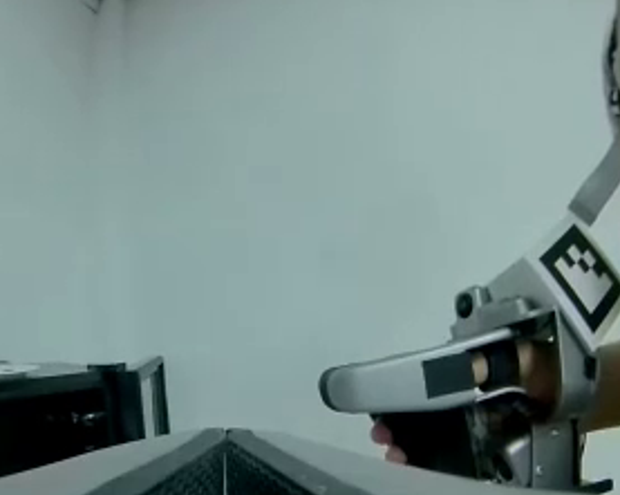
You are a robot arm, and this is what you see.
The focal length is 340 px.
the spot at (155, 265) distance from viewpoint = 36.9in.
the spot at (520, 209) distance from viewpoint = 32.6in.
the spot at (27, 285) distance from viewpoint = 29.4in.
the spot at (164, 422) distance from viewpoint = 32.1in.
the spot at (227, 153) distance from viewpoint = 37.9in.
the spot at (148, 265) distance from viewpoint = 37.0in.
